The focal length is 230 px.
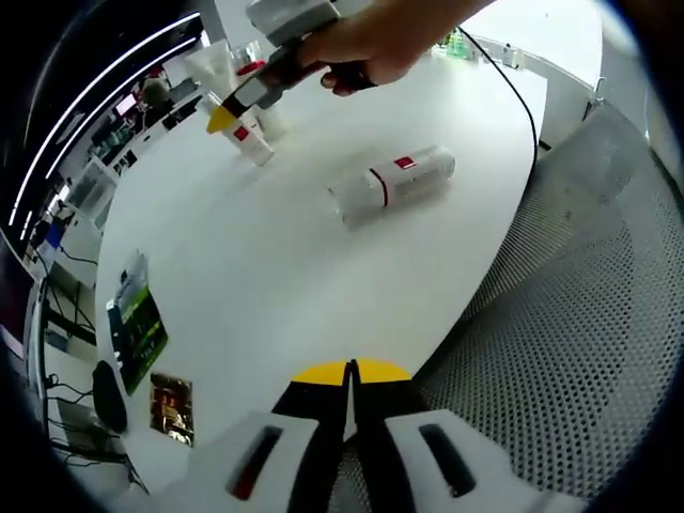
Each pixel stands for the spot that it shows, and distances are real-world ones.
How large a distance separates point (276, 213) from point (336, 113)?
0.23 meters

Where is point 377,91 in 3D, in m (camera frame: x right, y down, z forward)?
(0.065, -0.334, 0.363)

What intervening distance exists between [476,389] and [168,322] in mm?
266

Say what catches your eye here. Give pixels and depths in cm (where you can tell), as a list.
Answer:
- white table (267, 278): 17.4 cm
- cable (512, 87)
- red band (385, 191)
- small bottle (252, 145): 23.1 cm
- small dark packet (171, 409)

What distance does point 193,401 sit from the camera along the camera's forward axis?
125mm

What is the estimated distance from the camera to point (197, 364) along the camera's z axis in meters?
0.14

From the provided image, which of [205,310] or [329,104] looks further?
[329,104]

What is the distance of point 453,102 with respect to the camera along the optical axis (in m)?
0.31

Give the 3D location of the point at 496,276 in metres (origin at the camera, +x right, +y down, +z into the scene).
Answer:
(0.117, 0.015, 0.148)

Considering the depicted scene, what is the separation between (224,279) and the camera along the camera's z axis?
18.0 cm

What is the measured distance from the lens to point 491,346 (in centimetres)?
12.1

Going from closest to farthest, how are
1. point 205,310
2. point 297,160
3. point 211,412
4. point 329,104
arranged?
point 211,412
point 205,310
point 297,160
point 329,104

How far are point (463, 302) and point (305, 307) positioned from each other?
112 millimetres

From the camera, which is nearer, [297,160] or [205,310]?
[205,310]

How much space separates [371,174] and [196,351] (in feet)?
0.69

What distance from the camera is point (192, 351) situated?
0.486 ft

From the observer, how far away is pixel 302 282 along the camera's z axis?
0.17m

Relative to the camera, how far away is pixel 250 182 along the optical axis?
24.9 centimetres
